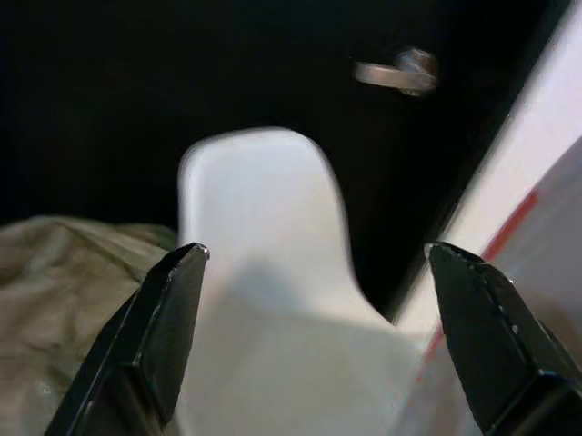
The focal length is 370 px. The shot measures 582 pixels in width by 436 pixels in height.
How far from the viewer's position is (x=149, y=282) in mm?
81

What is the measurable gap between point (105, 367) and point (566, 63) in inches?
26.26

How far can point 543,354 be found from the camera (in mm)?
66

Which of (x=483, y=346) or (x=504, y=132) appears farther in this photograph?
(x=504, y=132)

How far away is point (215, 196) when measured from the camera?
49.5 centimetres

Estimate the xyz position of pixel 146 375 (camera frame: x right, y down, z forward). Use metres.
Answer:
(-0.027, 0.030, 0.069)

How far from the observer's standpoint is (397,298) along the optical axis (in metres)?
0.777

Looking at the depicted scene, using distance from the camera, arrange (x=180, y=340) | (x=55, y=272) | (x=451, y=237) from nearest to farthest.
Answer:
(x=180, y=340)
(x=55, y=272)
(x=451, y=237)

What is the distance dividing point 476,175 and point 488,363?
2.012 ft

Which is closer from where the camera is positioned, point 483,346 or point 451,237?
point 483,346

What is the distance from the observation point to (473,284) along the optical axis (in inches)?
3.39

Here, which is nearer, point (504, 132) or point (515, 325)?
point (515, 325)

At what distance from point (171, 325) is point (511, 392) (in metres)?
0.069

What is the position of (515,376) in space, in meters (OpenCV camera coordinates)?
(0.041, 0.030, 0.068)

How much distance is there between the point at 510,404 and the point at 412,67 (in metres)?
0.613

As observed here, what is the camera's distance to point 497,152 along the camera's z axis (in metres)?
0.595

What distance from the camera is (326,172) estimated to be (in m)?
0.628

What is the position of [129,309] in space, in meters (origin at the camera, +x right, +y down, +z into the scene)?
(-0.033, 0.019, 0.075)

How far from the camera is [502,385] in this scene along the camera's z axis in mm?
72

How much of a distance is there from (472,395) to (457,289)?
2.5cm

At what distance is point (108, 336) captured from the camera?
0.229ft

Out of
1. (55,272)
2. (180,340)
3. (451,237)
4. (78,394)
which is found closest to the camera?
(78,394)
